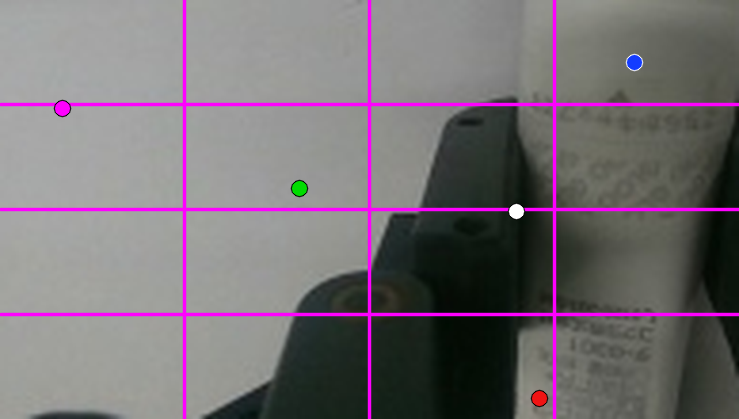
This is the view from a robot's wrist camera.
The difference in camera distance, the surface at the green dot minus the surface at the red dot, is 3.8 centimeters.
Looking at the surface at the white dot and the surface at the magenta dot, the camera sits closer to the surface at the white dot.
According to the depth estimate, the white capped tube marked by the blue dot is 7.0 centimeters from the camera.
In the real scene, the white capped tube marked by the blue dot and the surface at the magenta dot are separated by 9.5 centimeters, point to point.
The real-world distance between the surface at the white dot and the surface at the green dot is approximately 5.4 centimeters.
